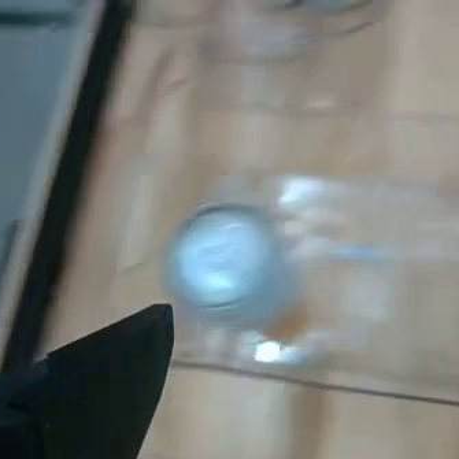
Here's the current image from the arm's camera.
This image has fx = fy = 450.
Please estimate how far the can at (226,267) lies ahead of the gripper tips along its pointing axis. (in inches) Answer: About 3.5 in.
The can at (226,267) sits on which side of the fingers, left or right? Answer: Left.
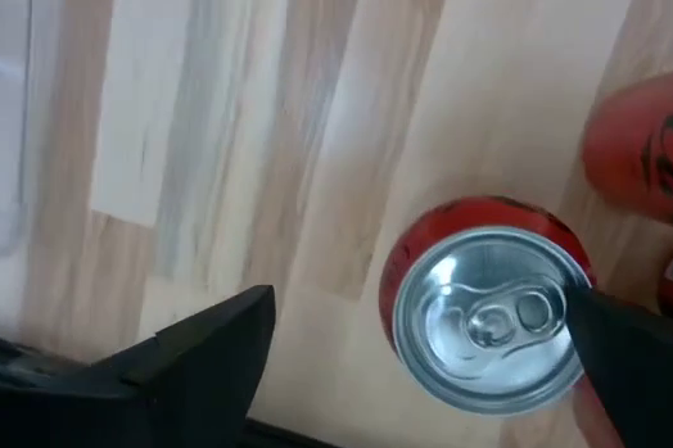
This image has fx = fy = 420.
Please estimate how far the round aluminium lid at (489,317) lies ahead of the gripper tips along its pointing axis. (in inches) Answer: About 0.4 in.
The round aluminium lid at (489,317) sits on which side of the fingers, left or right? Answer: Right.
